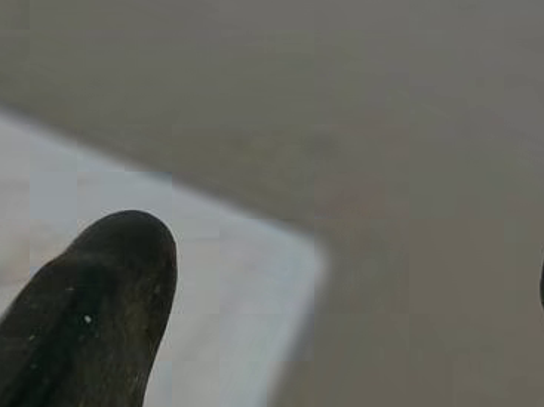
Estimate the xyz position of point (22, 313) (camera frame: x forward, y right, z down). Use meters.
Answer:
(0.070, -0.028, 0.012)

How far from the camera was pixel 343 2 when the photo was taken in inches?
18.65

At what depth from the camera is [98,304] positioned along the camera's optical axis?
0.238ft

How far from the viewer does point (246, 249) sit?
286mm

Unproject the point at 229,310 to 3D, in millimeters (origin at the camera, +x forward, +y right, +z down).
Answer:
(248, -17, 43)

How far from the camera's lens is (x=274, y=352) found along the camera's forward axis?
0.234 m

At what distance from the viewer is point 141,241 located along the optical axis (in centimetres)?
9.2

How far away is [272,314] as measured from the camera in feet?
0.829

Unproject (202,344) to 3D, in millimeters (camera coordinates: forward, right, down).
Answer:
(229, -26, 53)

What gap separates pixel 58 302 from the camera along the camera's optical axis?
0.071 metres

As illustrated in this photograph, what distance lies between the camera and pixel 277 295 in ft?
0.865

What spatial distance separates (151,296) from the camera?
9.2 cm
